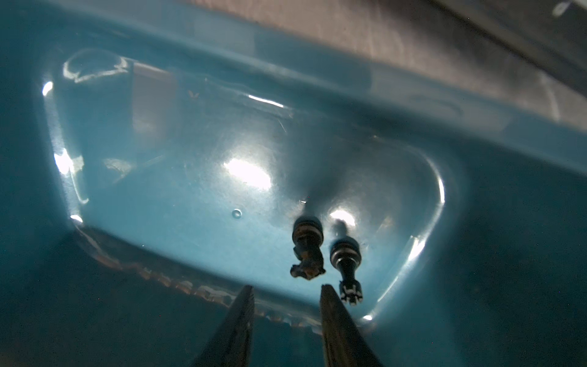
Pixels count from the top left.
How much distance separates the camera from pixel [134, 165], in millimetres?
It's 119 mm away.
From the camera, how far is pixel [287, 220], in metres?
0.121 m, roughly.
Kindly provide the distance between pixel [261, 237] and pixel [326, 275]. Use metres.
I get 0.049 m.
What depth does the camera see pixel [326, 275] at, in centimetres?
Depth: 13.4 cm.
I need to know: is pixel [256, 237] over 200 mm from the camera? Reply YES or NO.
NO.
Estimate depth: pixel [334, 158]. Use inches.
It's 4.0 in away.
